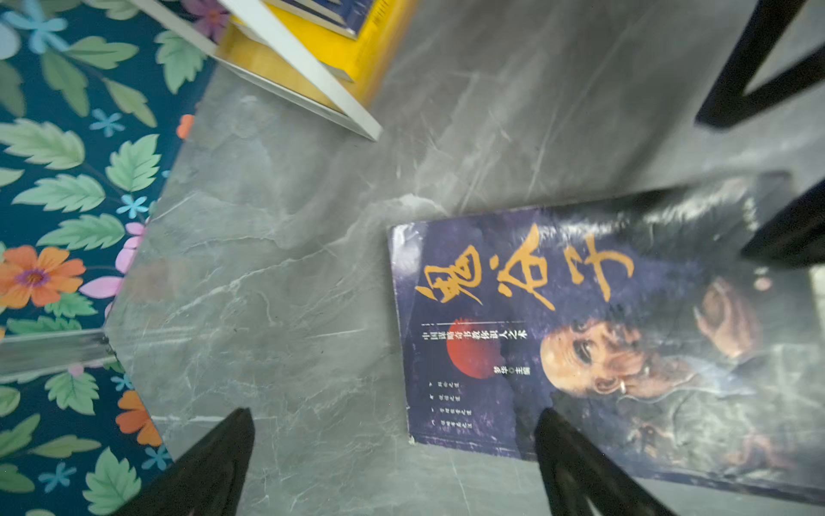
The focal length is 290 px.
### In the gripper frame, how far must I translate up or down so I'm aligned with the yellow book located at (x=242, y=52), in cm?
Move the gripper 13.1 cm up.

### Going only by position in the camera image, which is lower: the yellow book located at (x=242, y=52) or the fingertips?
The fingertips are lower in the camera image.

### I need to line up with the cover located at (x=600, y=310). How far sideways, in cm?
Approximately 12.0 cm to the right.

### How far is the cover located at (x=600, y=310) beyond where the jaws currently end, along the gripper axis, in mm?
That'd be 74 mm.

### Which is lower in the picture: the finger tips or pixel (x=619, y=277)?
In the picture, the finger tips appear lower than pixel (x=619, y=277).

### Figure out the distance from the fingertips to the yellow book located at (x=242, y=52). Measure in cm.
About 33.0 cm straight-line.

